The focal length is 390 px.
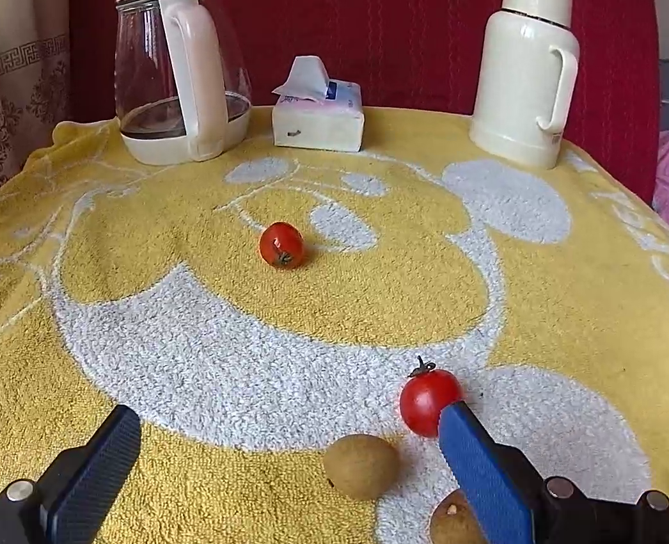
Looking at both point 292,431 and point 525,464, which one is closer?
point 525,464

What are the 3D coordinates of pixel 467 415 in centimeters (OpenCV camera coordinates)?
(3.9, 4.0, 10.2)

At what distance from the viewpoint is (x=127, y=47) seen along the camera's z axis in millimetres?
306

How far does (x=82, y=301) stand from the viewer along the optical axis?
208 millimetres

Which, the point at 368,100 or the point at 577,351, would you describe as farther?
the point at 368,100

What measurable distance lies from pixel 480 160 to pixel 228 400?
0.373m

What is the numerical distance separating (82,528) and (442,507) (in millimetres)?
118

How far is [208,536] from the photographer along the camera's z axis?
119 mm

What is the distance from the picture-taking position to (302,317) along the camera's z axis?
21.4 cm

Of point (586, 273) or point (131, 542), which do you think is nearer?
point (131, 542)

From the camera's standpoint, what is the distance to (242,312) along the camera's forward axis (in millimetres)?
214

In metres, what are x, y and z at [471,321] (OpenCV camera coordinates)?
(0.081, 0.028, 0.221)

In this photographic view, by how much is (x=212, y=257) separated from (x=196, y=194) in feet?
0.261

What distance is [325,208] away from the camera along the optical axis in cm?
29.6

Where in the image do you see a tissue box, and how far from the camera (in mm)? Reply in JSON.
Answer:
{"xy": [319, 115], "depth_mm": 380}

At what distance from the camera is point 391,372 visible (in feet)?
0.622

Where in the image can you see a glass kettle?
(181, 73)

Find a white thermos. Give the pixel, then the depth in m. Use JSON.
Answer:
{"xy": [524, 67], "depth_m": 0.368}

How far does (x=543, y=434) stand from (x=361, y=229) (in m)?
0.184

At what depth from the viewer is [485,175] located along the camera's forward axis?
376mm
